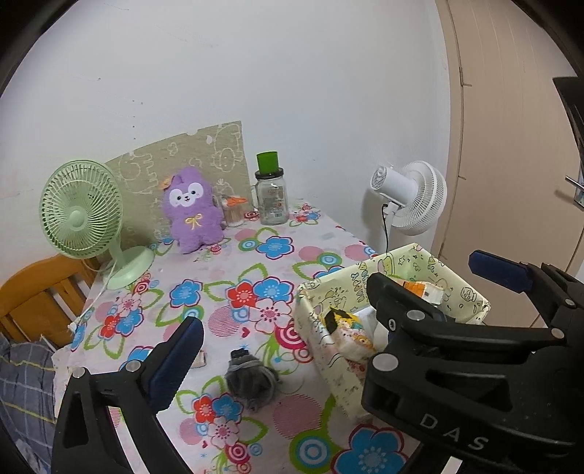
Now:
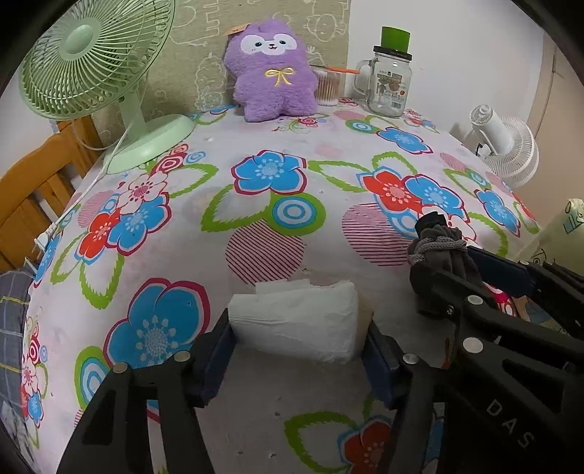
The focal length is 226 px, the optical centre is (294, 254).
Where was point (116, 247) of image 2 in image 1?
[120, 333]
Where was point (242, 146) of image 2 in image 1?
[175, 277]
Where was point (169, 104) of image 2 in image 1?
[137, 235]
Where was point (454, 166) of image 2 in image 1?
[308, 256]
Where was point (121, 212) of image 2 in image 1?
[120, 315]
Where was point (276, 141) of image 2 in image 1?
[192, 271]
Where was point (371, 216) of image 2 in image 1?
[224, 313]
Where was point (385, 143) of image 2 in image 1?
[257, 257]
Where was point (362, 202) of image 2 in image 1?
[222, 306]
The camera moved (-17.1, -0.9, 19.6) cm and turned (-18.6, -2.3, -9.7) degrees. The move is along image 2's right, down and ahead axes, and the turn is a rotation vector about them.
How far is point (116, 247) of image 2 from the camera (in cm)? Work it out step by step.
Match in image 1: (120, 333)
Lens distortion: too large to triangulate
Depth ≈ 15.4 cm
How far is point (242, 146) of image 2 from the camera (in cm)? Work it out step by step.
Match in image 1: (175, 277)
Lens distortion: too large to triangulate
Depth ≈ 24.5 cm
